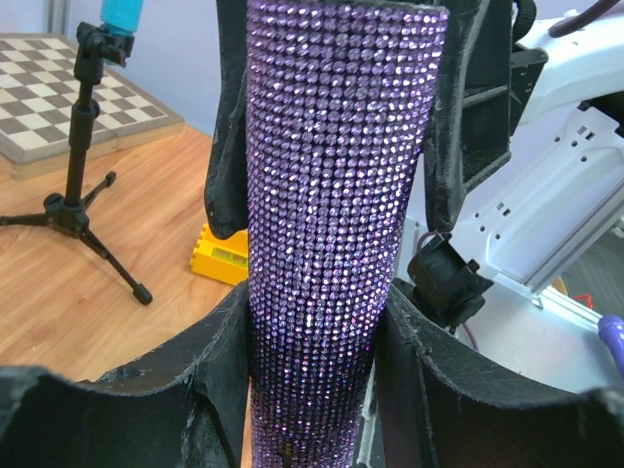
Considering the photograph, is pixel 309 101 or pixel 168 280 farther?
pixel 168 280

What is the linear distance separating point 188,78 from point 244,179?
0.78 m

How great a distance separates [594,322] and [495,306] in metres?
0.28

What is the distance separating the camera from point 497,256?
0.47 m

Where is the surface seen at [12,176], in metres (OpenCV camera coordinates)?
(-0.346, -0.067, 0.502)

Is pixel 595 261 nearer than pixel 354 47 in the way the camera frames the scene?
No

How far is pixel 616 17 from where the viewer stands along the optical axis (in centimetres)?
32.6

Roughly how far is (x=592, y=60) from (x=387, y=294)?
0.29 m

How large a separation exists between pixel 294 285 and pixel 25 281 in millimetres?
415

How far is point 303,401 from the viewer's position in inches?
4.32

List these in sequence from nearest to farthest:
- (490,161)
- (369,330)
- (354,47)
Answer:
(354,47), (369,330), (490,161)

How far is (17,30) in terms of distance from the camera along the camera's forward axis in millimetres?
746

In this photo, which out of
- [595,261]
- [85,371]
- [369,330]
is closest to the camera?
[369,330]

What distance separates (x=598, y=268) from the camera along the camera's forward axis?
10.017 ft

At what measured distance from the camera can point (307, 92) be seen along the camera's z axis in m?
0.08

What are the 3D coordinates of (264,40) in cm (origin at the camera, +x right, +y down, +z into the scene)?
(-0.9, -3.5, 7.9)

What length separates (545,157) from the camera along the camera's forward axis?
0.44 m

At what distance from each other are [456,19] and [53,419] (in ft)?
0.37

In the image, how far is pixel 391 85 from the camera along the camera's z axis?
0.08 metres

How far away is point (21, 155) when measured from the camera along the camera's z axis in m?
0.50

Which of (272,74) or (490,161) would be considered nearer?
(272,74)

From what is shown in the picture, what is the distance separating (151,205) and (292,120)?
52.9 cm

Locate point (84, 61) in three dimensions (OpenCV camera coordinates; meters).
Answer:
(-0.188, -0.143, 0.360)
